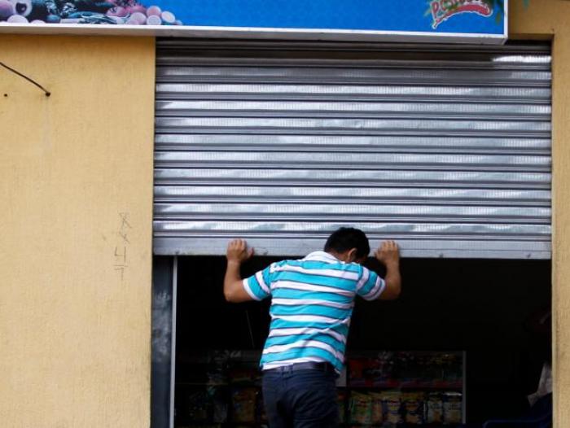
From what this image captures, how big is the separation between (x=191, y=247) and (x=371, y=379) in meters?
2.49

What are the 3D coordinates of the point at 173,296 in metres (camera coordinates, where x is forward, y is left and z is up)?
(5.90, 0.65, -0.49)

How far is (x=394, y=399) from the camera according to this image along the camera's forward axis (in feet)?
25.3

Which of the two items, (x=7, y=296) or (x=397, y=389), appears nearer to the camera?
(x=7, y=296)

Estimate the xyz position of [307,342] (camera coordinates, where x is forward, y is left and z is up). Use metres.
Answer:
(5.21, -0.12, -0.67)

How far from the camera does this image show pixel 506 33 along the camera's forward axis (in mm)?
5801

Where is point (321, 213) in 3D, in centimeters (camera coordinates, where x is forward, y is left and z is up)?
(593, -21, 0)

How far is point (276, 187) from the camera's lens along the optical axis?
19.4ft

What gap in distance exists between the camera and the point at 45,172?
19.1 ft

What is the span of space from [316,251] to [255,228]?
0.38 m

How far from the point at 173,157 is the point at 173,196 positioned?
9.1 inches

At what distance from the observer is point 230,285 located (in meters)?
5.62

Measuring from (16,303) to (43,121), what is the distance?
106 cm

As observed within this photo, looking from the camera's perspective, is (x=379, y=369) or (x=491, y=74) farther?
(x=379, y=369)

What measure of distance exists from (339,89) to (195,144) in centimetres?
92

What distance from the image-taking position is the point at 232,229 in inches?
233

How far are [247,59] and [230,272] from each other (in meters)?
1.29

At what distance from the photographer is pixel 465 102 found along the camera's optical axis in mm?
6027

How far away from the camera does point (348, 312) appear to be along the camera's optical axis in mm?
5410

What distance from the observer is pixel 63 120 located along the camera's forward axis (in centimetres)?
583
